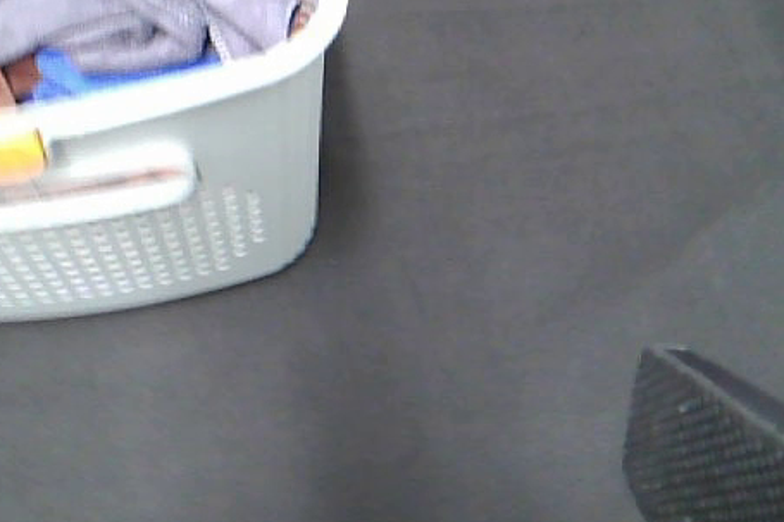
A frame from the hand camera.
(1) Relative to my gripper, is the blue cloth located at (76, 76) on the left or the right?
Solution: left
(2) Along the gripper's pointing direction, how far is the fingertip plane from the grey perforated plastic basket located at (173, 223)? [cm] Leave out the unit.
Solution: 25.1
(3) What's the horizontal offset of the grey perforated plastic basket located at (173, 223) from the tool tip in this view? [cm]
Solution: 4.8 to the left
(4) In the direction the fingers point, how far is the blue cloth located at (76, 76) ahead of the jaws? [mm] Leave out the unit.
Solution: 372
